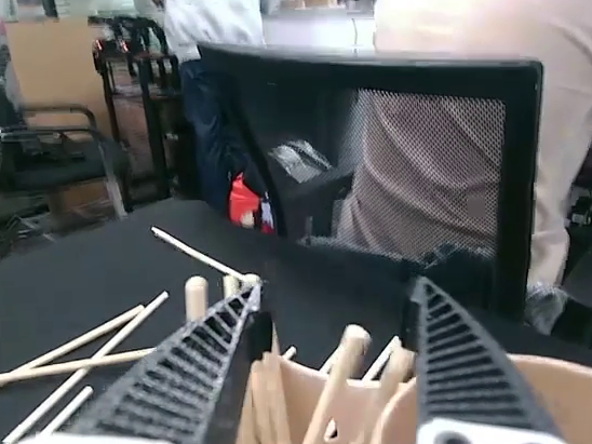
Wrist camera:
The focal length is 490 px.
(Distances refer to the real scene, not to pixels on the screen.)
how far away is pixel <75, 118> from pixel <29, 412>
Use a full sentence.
The vector from pixel <29, 412> to pixel <75, 118> has a length of 1885 millimetres.
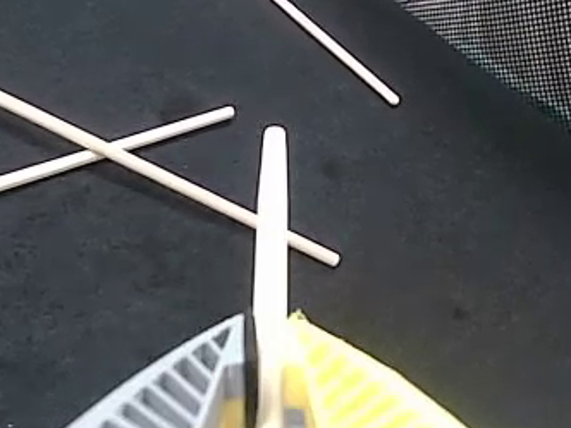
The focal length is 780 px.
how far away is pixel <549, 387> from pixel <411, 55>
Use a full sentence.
The vector from pixel <411, 55> to pixel <549, 387> has a length of 228 millimetres.
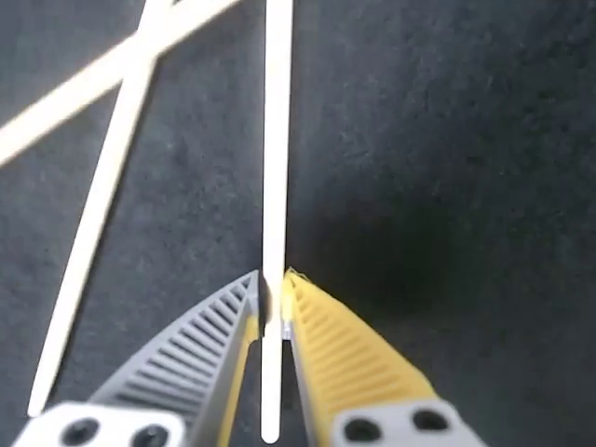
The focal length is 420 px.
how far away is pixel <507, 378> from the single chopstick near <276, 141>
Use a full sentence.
The vector from the single chopstick near <276, 141> to pixel <507, 378> has a length of 100 millimetres.
